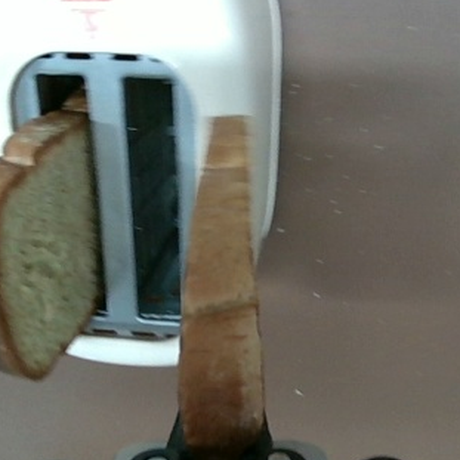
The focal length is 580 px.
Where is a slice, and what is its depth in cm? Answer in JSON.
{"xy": [27, 266], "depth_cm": 23.5}
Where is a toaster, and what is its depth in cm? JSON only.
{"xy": [156, 17], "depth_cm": 24.3}
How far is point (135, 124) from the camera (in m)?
0.271
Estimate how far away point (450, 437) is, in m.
0.509
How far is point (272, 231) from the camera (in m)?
0.454
